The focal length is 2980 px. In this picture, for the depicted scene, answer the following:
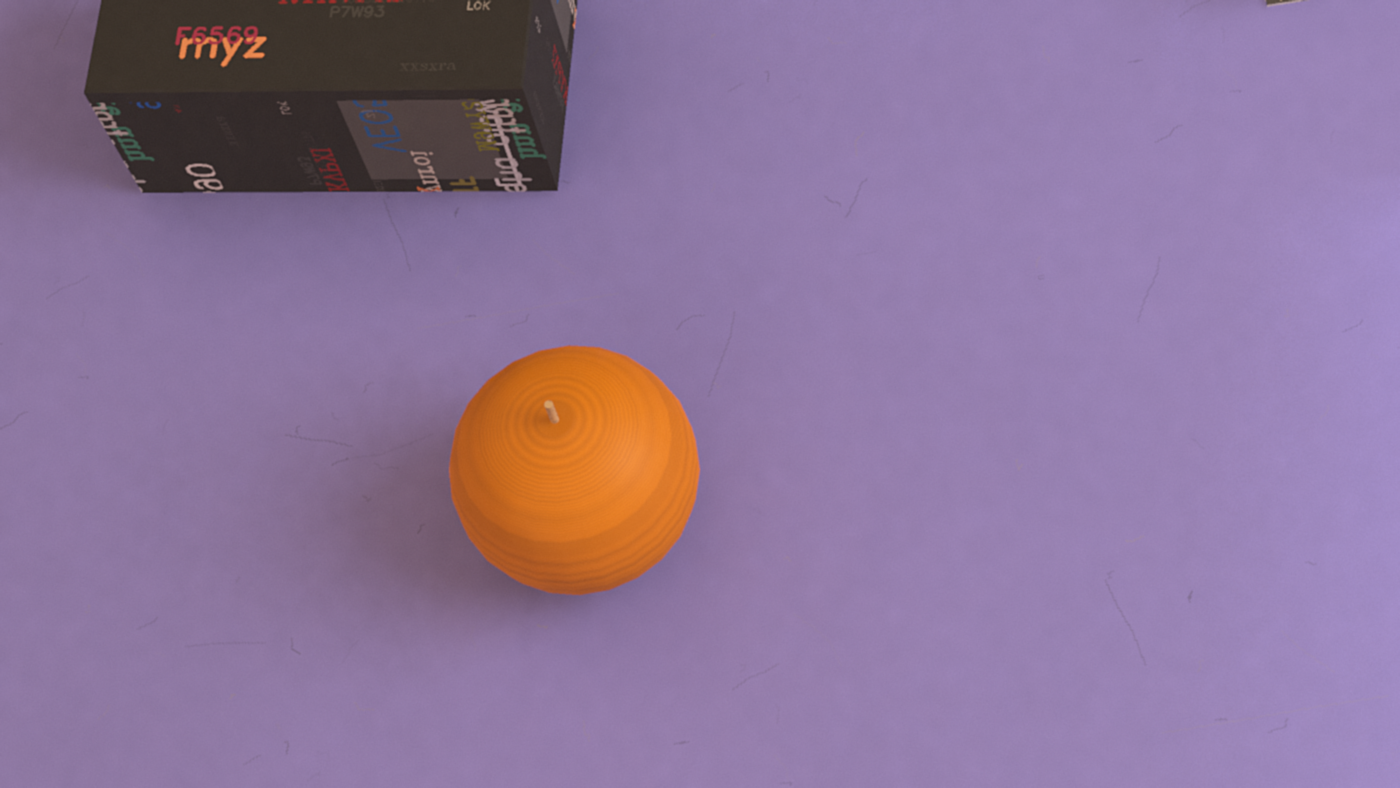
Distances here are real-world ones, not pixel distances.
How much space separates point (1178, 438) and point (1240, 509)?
30 millimetres

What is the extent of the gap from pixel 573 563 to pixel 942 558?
4.58 inches

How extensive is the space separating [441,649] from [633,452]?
9.9 centimetres

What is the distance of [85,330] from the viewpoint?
98.3cm

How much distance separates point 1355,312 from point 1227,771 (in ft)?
0.51

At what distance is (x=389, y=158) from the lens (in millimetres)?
971

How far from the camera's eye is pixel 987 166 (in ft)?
3.17

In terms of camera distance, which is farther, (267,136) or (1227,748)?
(267,136)

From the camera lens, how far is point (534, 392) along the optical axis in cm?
87.3

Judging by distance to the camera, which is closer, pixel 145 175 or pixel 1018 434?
pixel 1018 434

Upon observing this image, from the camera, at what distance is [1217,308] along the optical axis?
36.72 inches

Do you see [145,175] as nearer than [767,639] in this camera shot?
No

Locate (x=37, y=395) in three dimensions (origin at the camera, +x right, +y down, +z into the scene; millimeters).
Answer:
(-217, 0, 974)

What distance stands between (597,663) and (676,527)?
0.174ft

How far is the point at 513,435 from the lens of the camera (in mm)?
868

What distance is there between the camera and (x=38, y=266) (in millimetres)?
996

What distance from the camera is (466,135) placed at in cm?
95.4

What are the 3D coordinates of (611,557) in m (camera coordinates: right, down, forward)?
(-0.026, 0.048, 0.873)

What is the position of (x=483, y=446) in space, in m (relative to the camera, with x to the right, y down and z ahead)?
(-0.063, 0.015, 0.873)

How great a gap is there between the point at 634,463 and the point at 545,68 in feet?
0.52

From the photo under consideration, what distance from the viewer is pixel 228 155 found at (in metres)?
0.98
